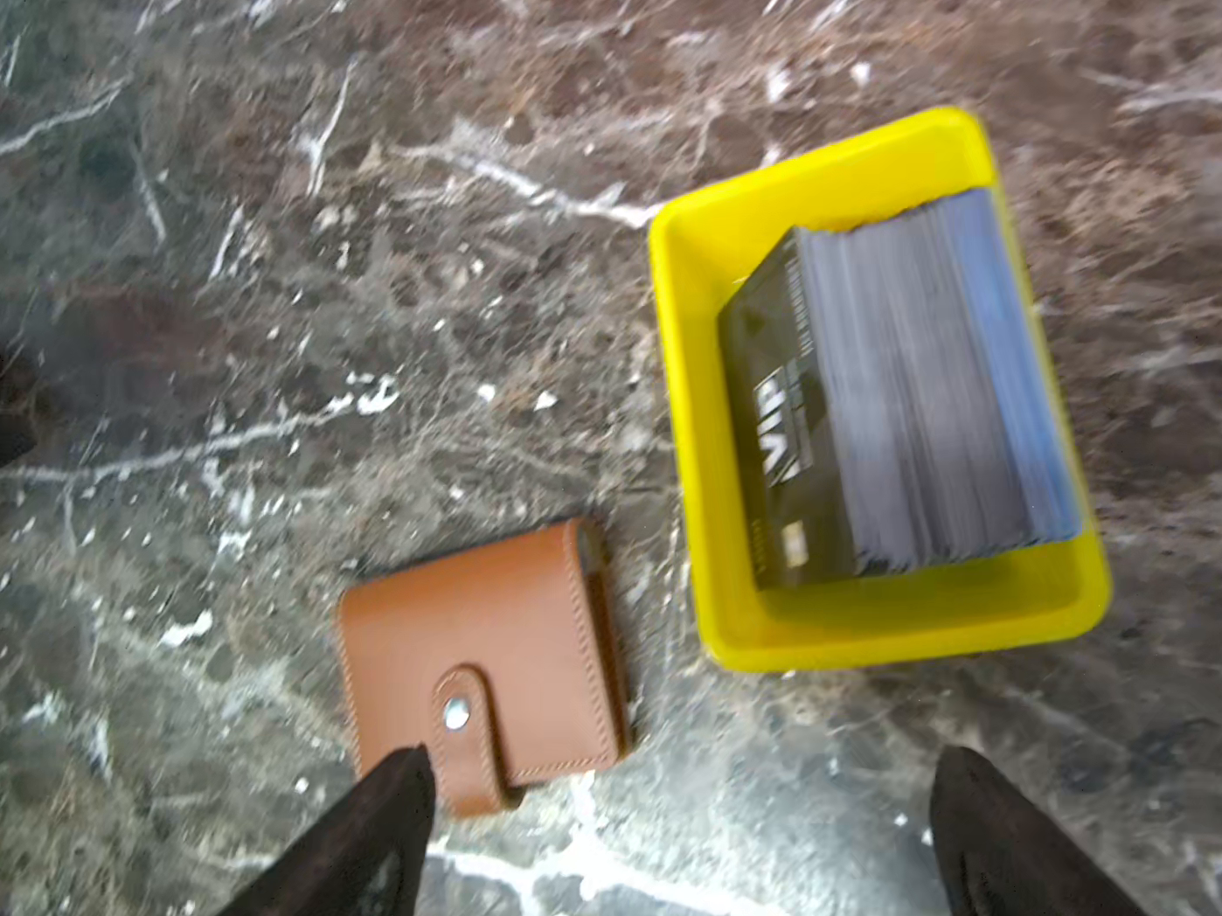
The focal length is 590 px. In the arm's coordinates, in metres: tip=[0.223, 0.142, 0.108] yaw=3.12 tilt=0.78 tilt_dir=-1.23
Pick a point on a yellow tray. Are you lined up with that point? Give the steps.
Yellow tray: pixel (767, 634)
Where the gripper would land if lowered straight down: (776, 694)
Gap right in the picture ≈ 0.005 m
Gap up in the picture ≈ 0.018 m
Picture right, in the arm's axes = (cos(yaw), sin(yaw)) = (cos(3.12), sin(3.12)) = (-1.000, 0.022)
Picture up, in the arm's axes = (-sin(yaw), cos(yaw)) = (-0.022, -1.000)
Move = gap right × picture right + gap up × picture up = 0.005 × (-1.000, 0.022) + 0.018 × (-0.022, -1.000) = (-0.005, -0.018) m
Target = tip + move = (0.223, 0.142) + (-0.005, -0.018) = (0.218, 0.124) m
Length of the move = √((-0.005)² + (-0.018)²) = 0.019 m
Lined up (within 0.02 m)? 0.019 < 0.02, so yes
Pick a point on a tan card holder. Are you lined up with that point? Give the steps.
Tan card holder: pixel (476, 641)
Where the gripper would land if lowered straight down: (776, 694)
Gap right in the picture ≈ -0.099 m
Gap up in the picture ≈ 0.015 m
Picture right, in the arm's axes = (cos(yaw), sin(yaw)) = (cos(3.12), sin(3.12)) = (-1.000, 0.022)
Picture up, in the arm's axes = (-sin(yaw), cos(yaw)) = (-0.022, -1.000)
Move = gap right × picture right + gap up × picture up = -0.099 × (-1.000, 0.022) + 0.015 × (-0.022, -1.000) = (0.099, -0.017) m
Target = tip + move = (0.223, 0.142) + (0.099, -0.017) = (0.322, 0.125) m
Length of the move = √(0.099² + (-0.017)²) = 0.100 m
Lined up (within 0.02 m)? 0.100 ≥ 0.02, so no
